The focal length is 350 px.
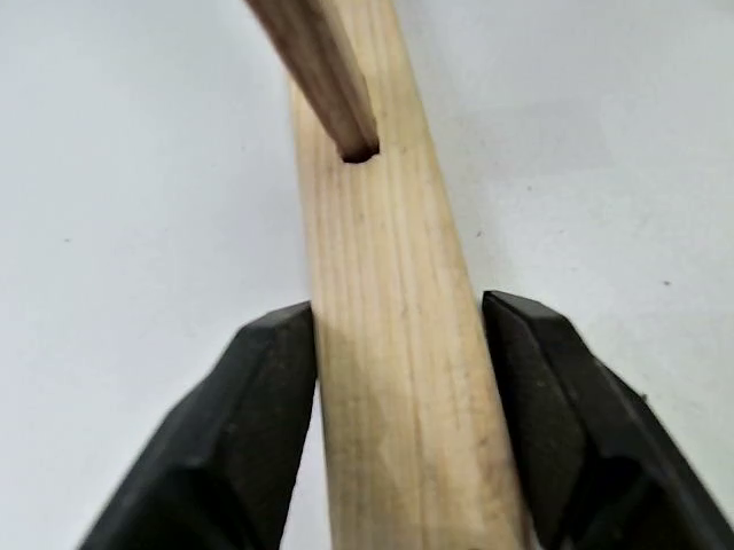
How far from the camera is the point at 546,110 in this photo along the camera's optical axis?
12.4 cm

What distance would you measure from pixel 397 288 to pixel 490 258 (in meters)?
0.04

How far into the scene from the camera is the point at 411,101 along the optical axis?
3.95 inches

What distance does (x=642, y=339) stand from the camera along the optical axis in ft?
0.32

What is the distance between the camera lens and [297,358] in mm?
78

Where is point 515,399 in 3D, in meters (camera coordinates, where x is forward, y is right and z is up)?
(0.072, 0.028, -0.022)

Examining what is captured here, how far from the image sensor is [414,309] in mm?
81

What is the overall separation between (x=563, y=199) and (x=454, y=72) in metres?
0.07

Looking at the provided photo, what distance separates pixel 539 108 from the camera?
12.5 cm

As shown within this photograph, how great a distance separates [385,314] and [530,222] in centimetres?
6.3

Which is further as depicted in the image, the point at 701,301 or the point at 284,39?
the point at 701,301

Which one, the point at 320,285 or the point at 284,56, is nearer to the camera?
the point at 284,56

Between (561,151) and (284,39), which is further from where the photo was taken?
(561,151)

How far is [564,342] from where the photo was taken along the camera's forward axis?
0.06m

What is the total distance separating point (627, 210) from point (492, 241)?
43 millimetres

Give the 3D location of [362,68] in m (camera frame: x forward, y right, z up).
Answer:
(0.106, -0.006, 0.069)

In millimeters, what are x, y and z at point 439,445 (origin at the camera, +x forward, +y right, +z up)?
(72, 12, -31)

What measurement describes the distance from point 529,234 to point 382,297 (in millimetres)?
58

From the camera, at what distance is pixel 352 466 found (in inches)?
2.93

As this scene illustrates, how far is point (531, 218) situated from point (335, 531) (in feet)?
0.34

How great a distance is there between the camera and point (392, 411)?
7.6 cm
